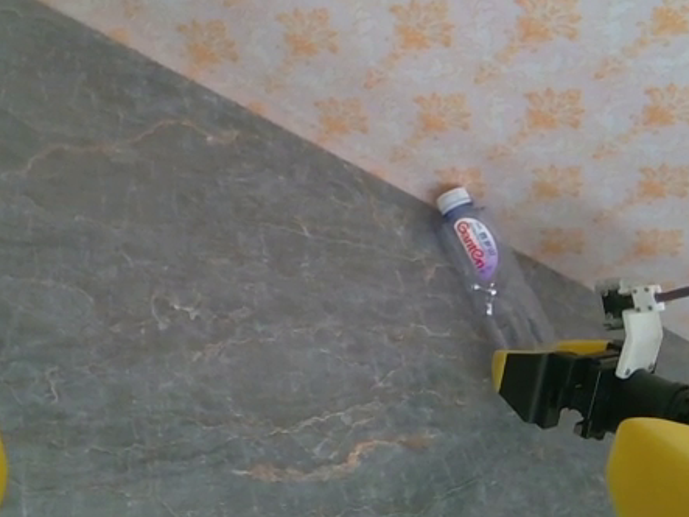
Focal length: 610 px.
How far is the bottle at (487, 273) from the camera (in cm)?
56.6
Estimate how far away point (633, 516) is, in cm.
8.8
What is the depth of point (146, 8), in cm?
52.9
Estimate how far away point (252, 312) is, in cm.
48.1
